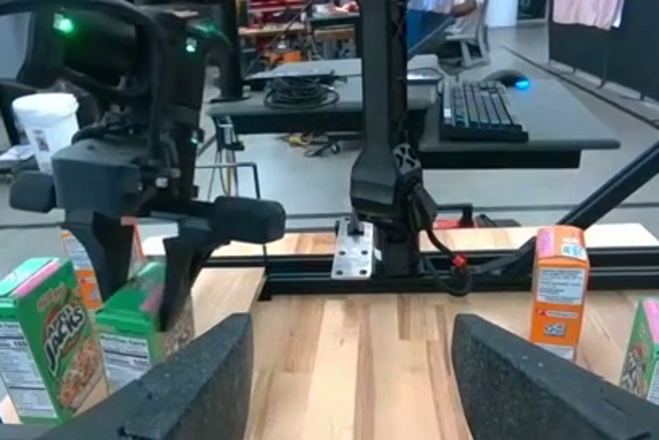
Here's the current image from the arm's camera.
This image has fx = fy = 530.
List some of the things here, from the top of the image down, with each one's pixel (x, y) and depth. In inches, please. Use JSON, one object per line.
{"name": "black computer keyboard", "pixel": [470, 110], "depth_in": 42.0}
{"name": "white trash bin", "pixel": [49, 122], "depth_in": 146.7}
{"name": "black desk", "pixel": [559, 126], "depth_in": 41.3}
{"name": "orange cereal box", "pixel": [561, 272], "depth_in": 18.0}

